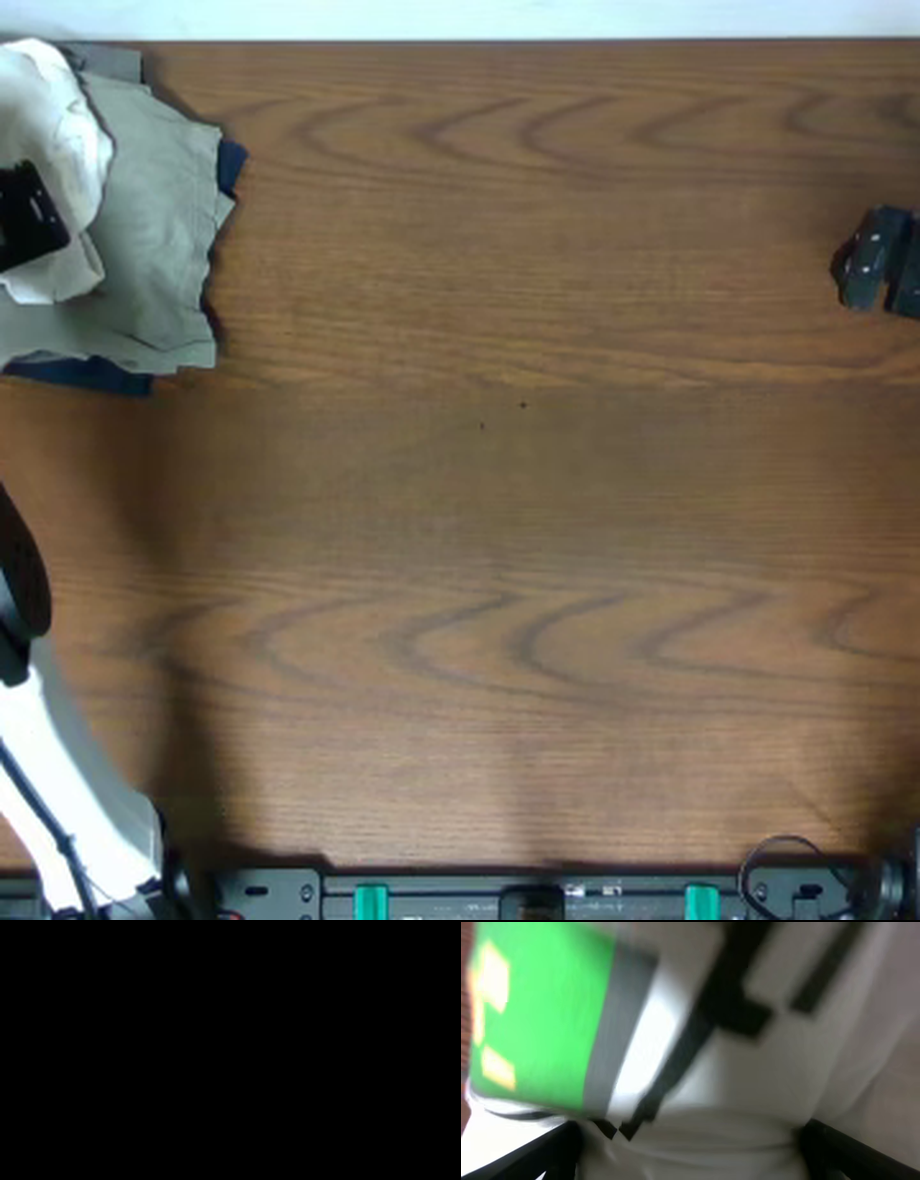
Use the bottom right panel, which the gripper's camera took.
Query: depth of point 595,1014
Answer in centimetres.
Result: Somewhere near 9.3 cm.
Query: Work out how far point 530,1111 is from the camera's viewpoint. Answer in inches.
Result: 3.8 in from the camera.
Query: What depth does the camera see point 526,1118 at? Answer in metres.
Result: Around 0.096 m.
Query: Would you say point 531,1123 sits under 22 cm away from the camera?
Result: Yes.
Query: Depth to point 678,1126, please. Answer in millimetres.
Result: Maybe 91 mm.
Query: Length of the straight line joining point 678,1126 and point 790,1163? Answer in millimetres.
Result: About 45 mm, straight-line.
